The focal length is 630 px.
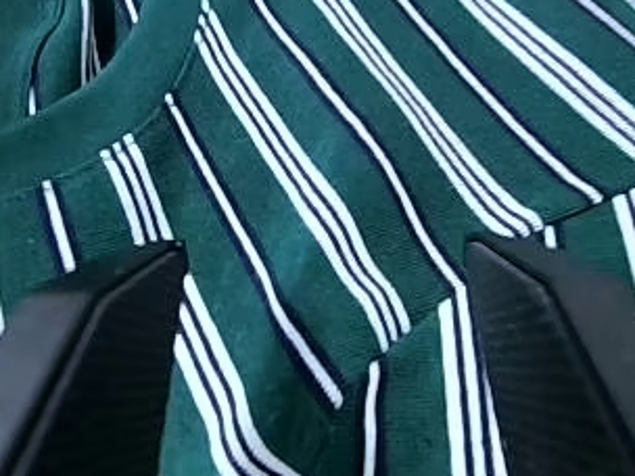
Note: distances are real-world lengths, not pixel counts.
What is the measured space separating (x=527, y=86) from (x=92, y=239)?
118 millimetres

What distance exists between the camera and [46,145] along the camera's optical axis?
0.166 meters

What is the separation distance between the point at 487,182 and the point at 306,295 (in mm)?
52

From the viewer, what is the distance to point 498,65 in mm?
172

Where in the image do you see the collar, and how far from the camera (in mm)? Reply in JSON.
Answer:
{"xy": [86, 36], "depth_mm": 190}

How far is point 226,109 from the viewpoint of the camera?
17.5 centimetres

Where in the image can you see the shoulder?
[370,349]

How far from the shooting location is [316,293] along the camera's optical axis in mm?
146

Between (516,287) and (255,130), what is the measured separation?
0.349ft

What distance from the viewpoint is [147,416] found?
0.289ft

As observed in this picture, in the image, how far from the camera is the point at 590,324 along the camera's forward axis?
0.221 feet

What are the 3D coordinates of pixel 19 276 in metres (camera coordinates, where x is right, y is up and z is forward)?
(-0.067, -0.008, 0.149)

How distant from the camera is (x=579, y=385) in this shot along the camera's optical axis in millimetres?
63

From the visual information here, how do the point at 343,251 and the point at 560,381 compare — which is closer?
the point at 560,381

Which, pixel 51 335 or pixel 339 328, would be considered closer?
pixel 51 335

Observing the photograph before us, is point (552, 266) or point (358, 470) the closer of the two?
point (552, 266)

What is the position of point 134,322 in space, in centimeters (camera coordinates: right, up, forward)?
(-2.3, -1.0, 8.2)

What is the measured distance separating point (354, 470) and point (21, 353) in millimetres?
72

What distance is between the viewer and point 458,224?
148 millimetres
